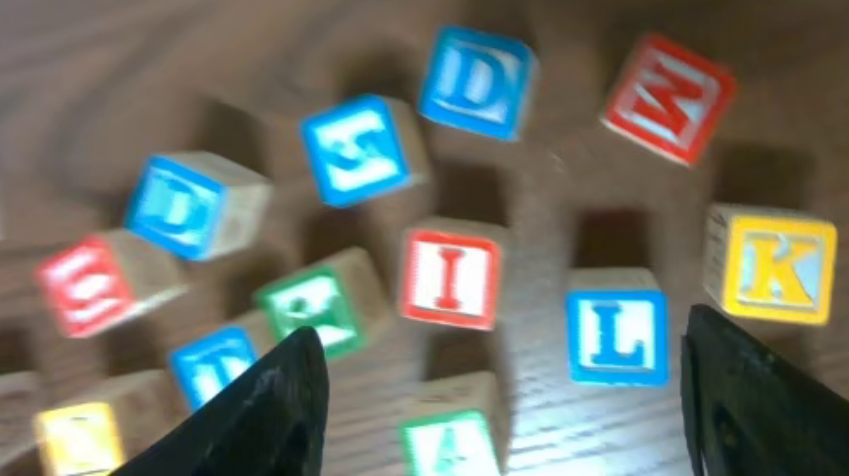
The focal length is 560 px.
Q: Horizontal alignment with the red-bordered cube near (673, 93) requires moving which way, left or right?
A: Right.
Q: How far are the pincers' tips from the blue-lettered block near (473, 99)? I need it in metres.
A: 0.101m.
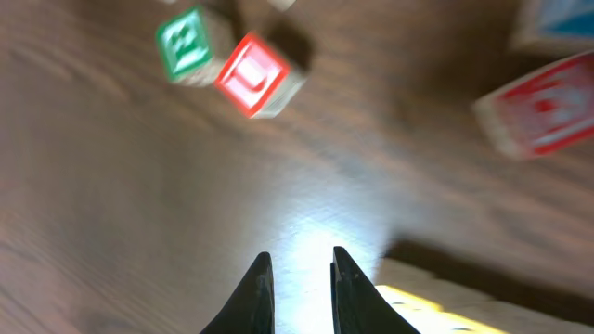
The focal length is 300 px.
Q: Horizontal alignment with the green block near (182, 35) requires moving which way, left or right?
A: Left.
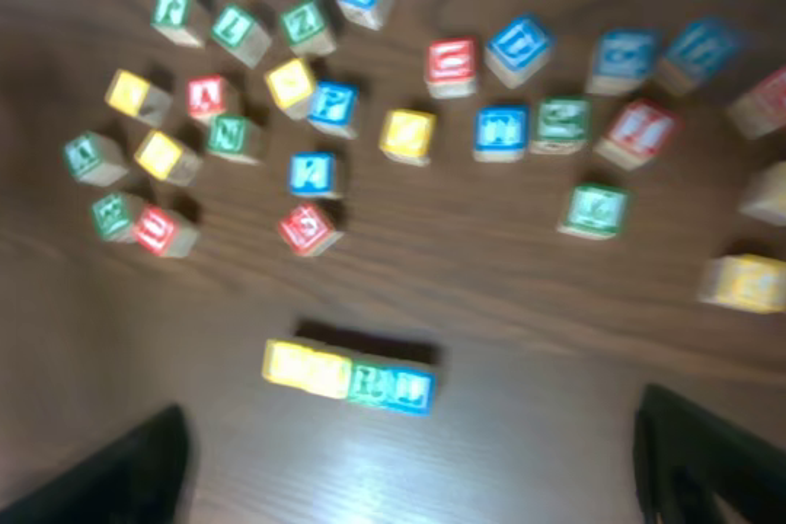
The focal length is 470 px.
Q: Horizontal alignment with the blue-lettered block near (517, 53) requires moving which way, left or right?
A: Right.
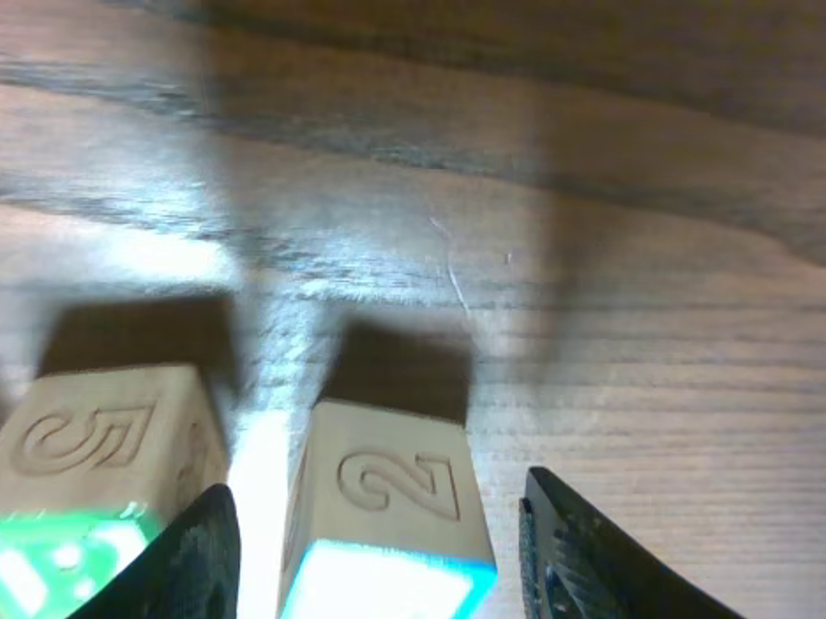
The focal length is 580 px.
Q: Horizontal alignment with the green block near (39, 561) requires moving which way, left or right?
A: Left.
